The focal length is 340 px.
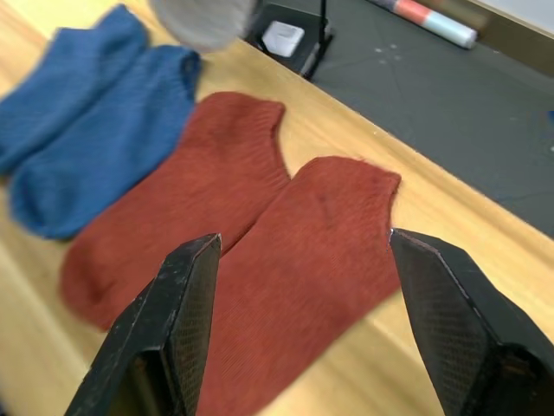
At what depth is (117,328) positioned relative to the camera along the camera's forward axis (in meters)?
0.063

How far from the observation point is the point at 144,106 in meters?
0.248

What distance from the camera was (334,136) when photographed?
0.223m

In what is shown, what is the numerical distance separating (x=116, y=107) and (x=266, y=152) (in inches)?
5.01

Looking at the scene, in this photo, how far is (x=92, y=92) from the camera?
267 mm

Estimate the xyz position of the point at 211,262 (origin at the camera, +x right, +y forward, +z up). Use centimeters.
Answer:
(-1.8, 9.4, -1.5)

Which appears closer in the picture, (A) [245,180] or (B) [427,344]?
(B) [427,344]

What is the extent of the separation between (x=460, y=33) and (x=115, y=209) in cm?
104.5

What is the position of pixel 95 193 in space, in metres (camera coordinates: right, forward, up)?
(-0.126, 0.233, 0.009)

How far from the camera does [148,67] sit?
10.23 inches

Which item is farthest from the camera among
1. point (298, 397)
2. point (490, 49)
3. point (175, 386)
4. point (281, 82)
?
point (490, 49)

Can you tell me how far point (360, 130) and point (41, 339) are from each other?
245mm

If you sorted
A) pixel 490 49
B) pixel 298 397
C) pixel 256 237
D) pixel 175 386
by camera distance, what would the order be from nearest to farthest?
pixel 175 386 → pixel 298 397 → pixel 256 237 → pixel 490 49

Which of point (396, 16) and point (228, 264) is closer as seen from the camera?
point (228, 264)

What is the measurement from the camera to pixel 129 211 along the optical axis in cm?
22.2

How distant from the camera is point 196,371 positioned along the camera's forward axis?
0.074 m

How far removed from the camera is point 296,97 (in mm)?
238

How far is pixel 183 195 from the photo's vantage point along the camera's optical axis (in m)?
0.220

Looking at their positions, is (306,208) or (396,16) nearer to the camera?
(306,208)

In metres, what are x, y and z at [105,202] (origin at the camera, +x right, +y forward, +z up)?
(-0.118, 0.230, 0.003)

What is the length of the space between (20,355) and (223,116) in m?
0.201

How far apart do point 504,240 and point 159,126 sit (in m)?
0.230

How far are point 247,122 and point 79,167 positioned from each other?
126 millimetres
